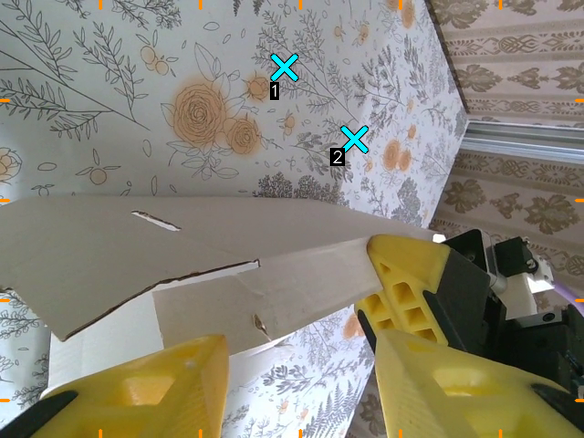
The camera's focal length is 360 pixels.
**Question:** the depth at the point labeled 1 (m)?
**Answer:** 0.287

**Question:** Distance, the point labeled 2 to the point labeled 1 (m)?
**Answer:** 0.127

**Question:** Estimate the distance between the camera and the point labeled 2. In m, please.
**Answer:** 0.385

